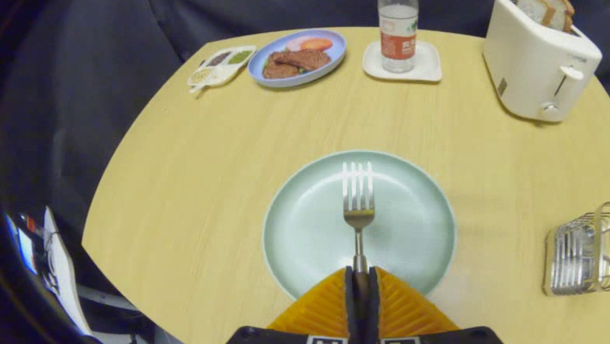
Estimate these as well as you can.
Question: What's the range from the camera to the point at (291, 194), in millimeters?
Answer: 292mm

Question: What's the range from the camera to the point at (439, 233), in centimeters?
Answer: 22.5cm

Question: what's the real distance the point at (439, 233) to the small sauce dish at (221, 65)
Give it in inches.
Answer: 23.3in

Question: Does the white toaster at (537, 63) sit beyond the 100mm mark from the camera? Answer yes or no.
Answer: yes

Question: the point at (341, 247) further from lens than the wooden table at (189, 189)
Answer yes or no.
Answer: no

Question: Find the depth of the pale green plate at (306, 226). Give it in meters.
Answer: 0.278m

